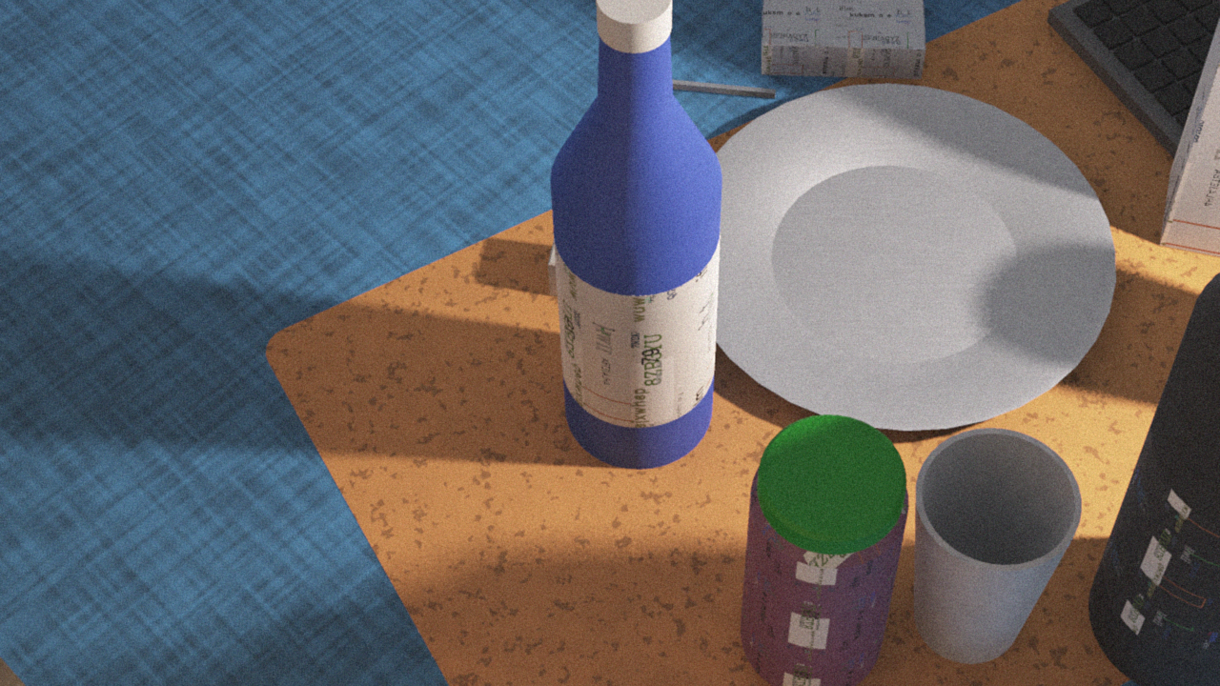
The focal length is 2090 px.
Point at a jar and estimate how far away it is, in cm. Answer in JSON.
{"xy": [822, 552], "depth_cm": 86.5}
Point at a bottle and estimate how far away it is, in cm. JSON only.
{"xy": [637, 252], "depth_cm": 90.4}
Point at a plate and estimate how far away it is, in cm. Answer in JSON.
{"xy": [906, 257], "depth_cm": 112.1}
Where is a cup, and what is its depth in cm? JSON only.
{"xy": [992, 522], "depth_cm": 98.0}
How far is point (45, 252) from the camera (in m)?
1.139
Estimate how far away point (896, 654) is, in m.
0.994
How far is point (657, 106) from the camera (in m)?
0.863
